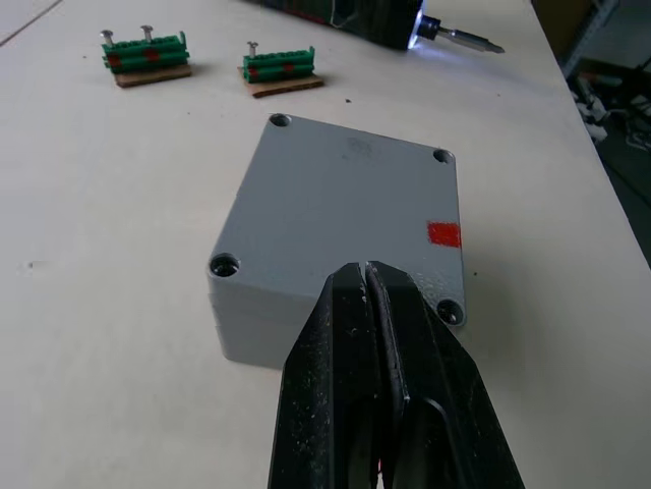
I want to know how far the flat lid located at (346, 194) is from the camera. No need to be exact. 13 centimeters
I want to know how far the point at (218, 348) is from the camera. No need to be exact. 15 centimeters
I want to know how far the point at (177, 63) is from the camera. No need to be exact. 25 centimeters
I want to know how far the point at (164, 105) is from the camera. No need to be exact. 23 centimeters
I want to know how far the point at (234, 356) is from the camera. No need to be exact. 14 centimeters
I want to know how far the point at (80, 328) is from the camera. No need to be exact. 15 centimeters
